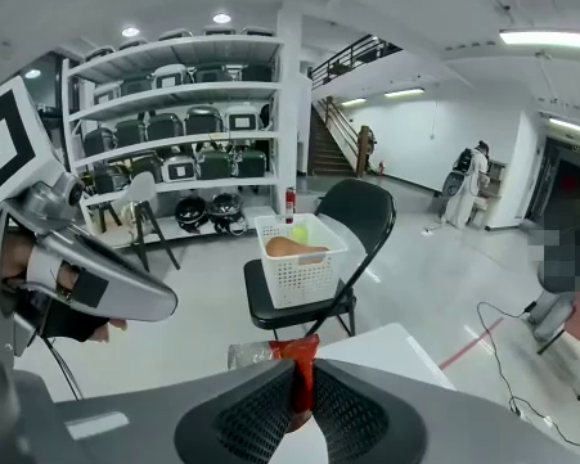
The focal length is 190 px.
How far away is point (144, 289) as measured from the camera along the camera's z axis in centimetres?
11.1

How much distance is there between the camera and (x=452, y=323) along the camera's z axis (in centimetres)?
94.0

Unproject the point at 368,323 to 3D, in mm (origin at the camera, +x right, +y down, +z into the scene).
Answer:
(467, 537, 1016)

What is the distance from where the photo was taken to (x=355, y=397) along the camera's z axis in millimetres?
58

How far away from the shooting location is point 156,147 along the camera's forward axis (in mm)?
1466

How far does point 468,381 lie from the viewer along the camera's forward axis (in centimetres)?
56.9

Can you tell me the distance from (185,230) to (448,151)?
4.954 m

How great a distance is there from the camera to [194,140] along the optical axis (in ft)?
4.962

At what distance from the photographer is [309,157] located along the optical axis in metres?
4.254

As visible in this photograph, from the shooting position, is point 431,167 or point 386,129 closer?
point 431,167

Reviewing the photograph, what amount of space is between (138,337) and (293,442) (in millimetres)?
1144

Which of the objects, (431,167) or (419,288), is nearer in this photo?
(419,288)

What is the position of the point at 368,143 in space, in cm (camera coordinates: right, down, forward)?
(198.4, -235.8, 470.3)

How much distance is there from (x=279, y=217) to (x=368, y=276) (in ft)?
3.257

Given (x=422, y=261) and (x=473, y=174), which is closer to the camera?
(x=422, y=261)

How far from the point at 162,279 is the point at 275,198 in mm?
1442

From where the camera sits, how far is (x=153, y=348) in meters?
0.838

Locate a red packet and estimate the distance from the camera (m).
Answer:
[292, 348], 0.101 m
